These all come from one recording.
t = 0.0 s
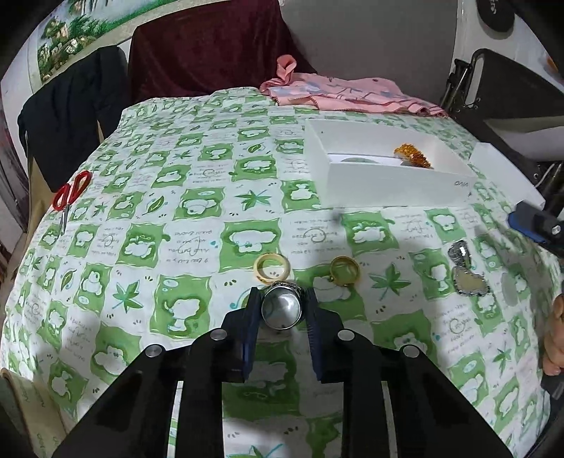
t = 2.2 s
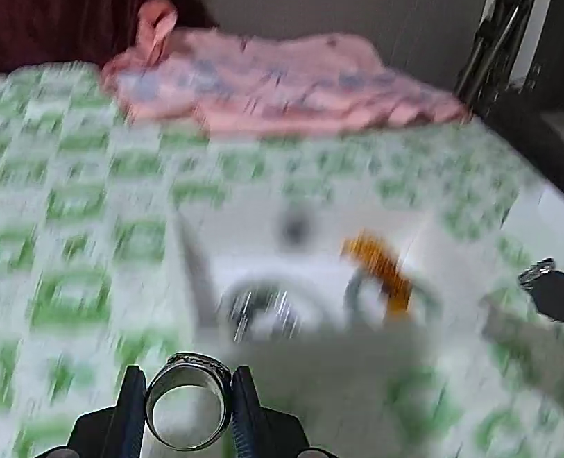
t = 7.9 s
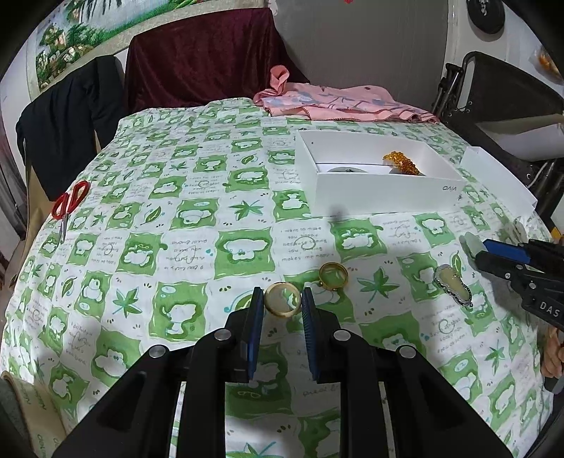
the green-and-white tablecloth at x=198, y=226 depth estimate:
18.1 cm
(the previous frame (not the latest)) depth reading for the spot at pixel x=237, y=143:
40.0 cm
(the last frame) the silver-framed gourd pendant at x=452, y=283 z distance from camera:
13.7 cm
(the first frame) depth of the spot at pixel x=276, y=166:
22.0 cm
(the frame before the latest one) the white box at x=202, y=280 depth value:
25.4 cm
